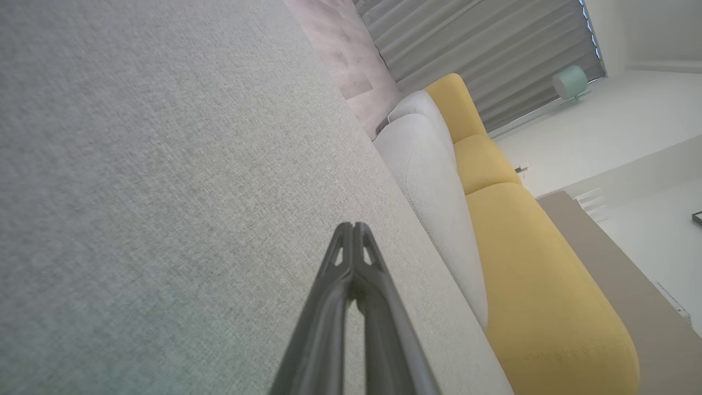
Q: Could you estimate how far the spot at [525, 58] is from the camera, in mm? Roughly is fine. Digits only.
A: 2999
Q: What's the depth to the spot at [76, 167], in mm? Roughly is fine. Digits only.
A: 102
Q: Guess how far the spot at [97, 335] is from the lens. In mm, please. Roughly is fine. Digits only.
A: 91
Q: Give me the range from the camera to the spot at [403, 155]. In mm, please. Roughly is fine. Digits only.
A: 826
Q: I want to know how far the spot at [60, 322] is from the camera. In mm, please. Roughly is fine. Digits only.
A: 85
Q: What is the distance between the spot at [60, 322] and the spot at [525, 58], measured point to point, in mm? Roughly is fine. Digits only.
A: 4013
